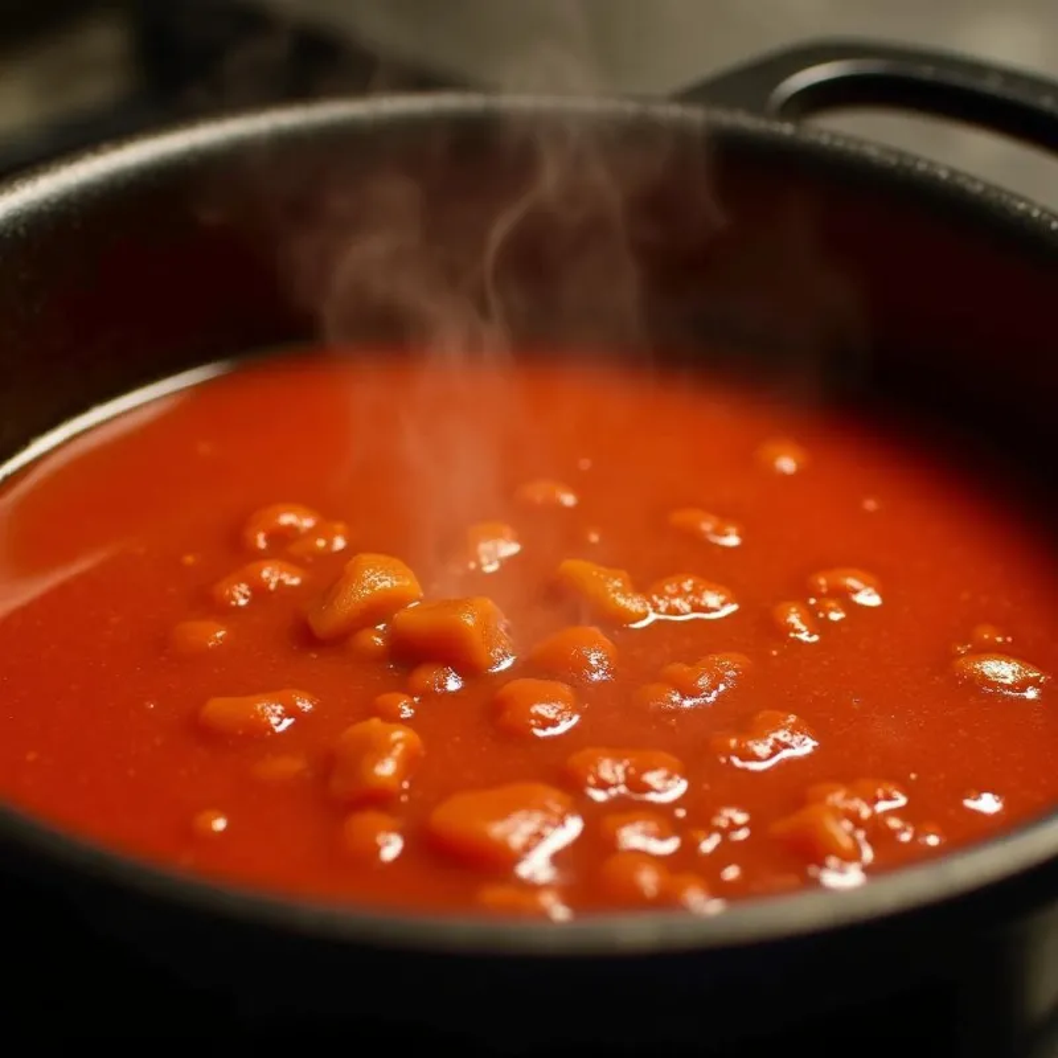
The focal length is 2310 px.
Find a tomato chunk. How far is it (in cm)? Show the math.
Location: (505, 827)
Edges: (430, 829), (582, 824)
Apparent size = sqrt((582 - 430)**2 + (829 - 824)**2) = 152 px
Actual size ~ 3.0 cm
Depth = focal length * actual size / apparent size = 2310 * 3.0 / 152 = 45.6 cm
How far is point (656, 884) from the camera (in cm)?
44.7
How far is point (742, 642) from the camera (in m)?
0.533
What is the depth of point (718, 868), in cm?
45.9
